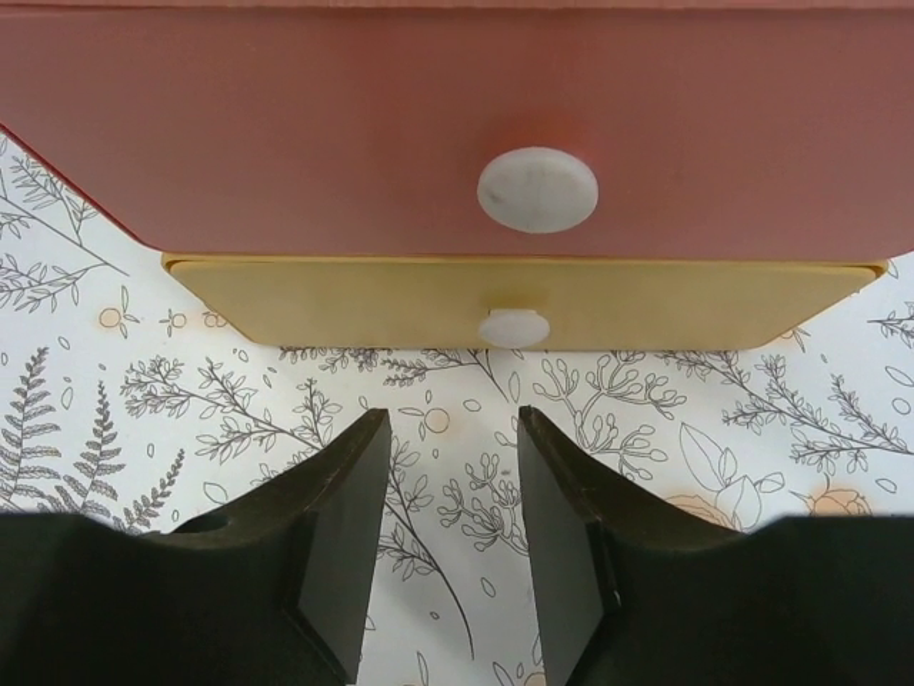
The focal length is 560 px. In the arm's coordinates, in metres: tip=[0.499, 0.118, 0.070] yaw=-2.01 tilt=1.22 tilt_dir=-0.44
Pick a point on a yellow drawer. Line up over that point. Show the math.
Yellow drawer: pixel (283, 300)
Going straight down, the gripper lands at: (454, 455)
Offset right in the picture ≈ -0.049 m
Offset up in the picture ≈ 0.037 m
Picture right, in the arm's axes = (cos(yaw), sin(yaw)) = (cos(-2.01), sin(-2.01)) = (-0.425, -0.905)
Picture up, in the arm's axes = (-sin(yaw), cos(yaw)) = (0.905, -0.425)
Move = offset right × picture right + offset up × picture up = -0.049 × (-0.425, -0.905) + 0.037 × (0.905, -0.425) = (0.054, 0.029) m
Target = tip + move = (0.499, 0.118) + (0.054, 0.029) = (0.553, 0.147) m
Length of the move = √(0.054² + 0.029²) = 0.061 m
Lined up before moving (within 0.02 m)? 0.061 ≥ 0.02, so no
